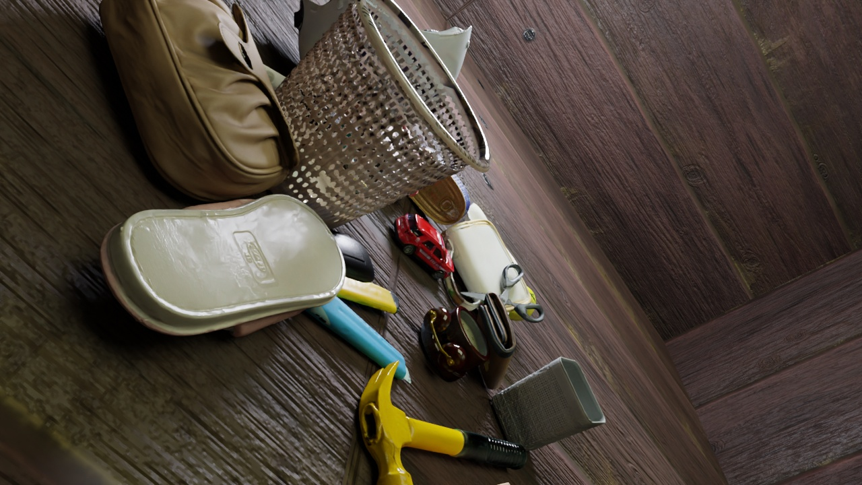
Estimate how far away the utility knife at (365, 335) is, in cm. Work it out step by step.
Edge pixels: (310, 308), (411, 382)
Real size parallel to the image plane ≈ 12.4 cm
Size in pixels = √((411 − 310)² + (382 − 308)²) = 125 px
Focal length ≈ 620 px
Distance from the camera = focal length × real size / size in pixels = 620 × 12.4 / 125 = 61.5 cm
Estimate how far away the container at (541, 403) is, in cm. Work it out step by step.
Edge pixels: (501, 430), (590, 386)
Real size parallel to the image plane ≈ 13.2 cm
Size in pixels = √((590 − 501)² + (430 − 386)²) = 99 px
Distance from the camera = focal length × real size / size in pixels = 620 × 13.2 / 99 = 82.7 cm
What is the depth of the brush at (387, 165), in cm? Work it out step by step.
Edge pixels: (381, 121), (381, 208)
Real size parallel to the image plane ≈ 13.0 cm
Size in pixels = 208 − 121 = 87 px
Distance from the camera = focal length × real size / size in pixels = 620 × 13.0 / 87 = 92.6 cm
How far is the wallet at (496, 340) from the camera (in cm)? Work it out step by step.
Edge pixels: (491, 292), (496, 388)
Real size parallel to the image plane ≈ 12.7 cm
Size in pixels = √((496 − 491)² + (388 − 292)²) = 96 px
Distance from the camera = focal length × real size / size in pixels = 620 × 12.7 / 96 = 82.0 cm
